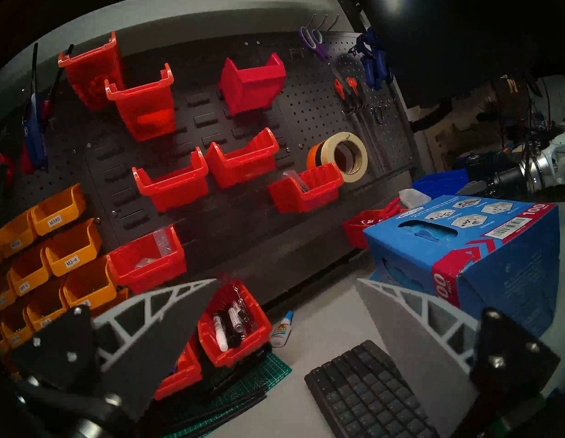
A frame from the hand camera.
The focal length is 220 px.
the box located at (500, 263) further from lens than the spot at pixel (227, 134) no
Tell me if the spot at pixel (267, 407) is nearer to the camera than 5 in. no
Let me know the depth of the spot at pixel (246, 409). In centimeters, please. 32.1 cm
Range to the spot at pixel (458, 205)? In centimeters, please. 32.2 cm
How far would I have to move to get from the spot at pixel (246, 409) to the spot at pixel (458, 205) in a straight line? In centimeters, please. 47.7 cm
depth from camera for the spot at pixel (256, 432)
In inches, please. 10.8 in
